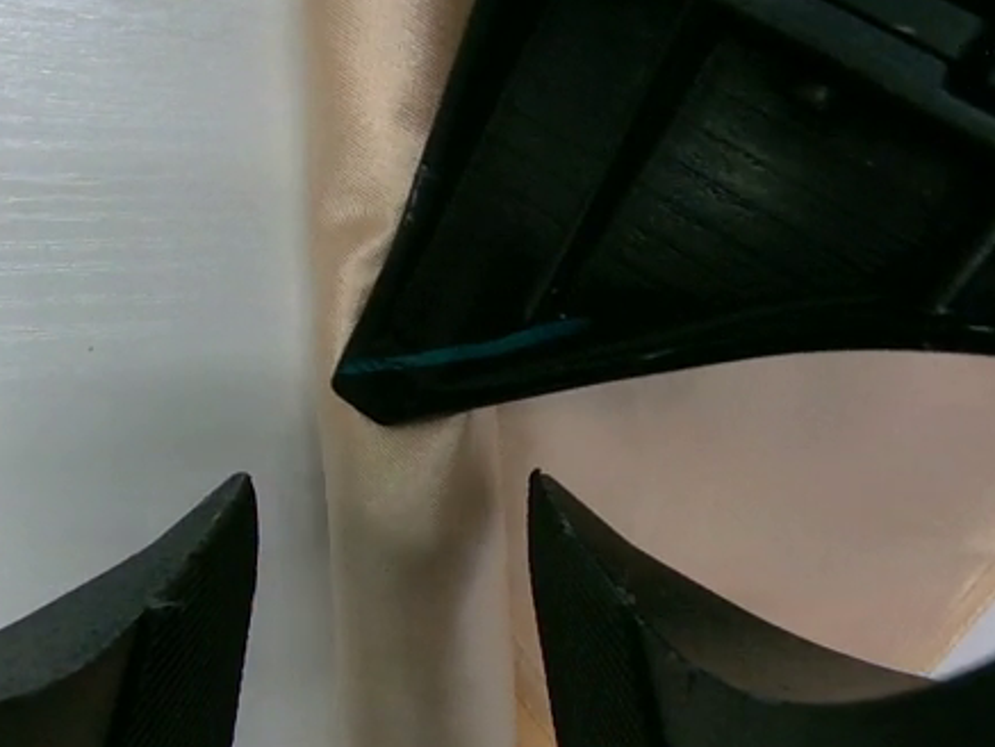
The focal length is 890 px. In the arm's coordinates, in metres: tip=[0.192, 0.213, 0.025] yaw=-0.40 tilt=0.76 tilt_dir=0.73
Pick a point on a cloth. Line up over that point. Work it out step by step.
Cloth: at (861, 497)
Where the gripper would land: (358, 464)
Gap right in the picture ≈ 0.135 m
Gap up in the picture ≈ -0.027 m
Picture right, in the arm's axes = (cos(yaw), sin(yaw)) = (cos(-0.40), sin(-0.40)) = (0.921, -0.389)
Picture up, in the arm's axes = (-sin(yaw), cos(yaw)) = (0.389, 0.921)
Move = gap right * picture right + gap up * picture up = 0.135 * (0.921, -0.389) + (-0.027) * (0.389, 0.921) = (0.114, -0.077) m
Target = tip + move = (0.192, 0.213) + (0.114, -0.077) = (0.306, 0.136) m
Length of the move = sqrt(0.114^2 + (-0.077)^2) = 0.138 m
Lined up already (within 0.02 m)? 0.138 >= 0.02, so no
